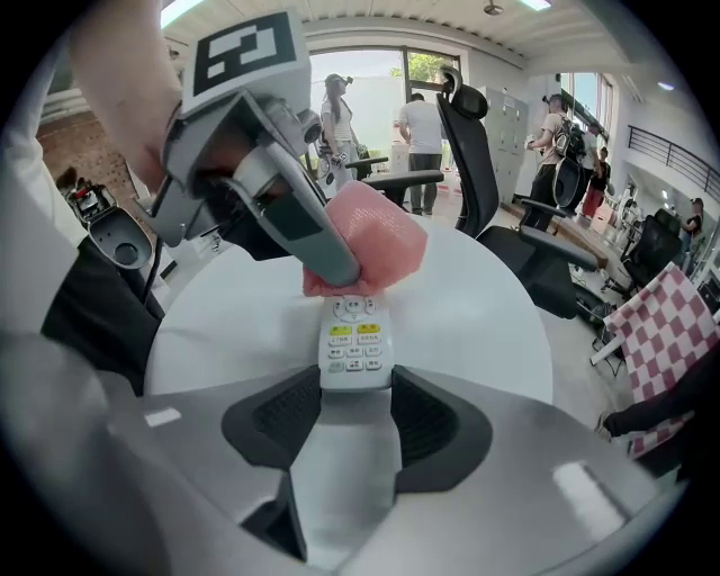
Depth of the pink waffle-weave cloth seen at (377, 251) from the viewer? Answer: From where the picture was taken, the pink waffle-weave cloth seen at (377, 251) is about 0.113 m away.
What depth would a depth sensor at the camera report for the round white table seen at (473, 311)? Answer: The round white table seen at (473, 311) sits 0.158 m from the camera.
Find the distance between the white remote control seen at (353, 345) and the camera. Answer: In camera coordinates, the white remote control seen at (353, 345) has a depth of 0.104 m.
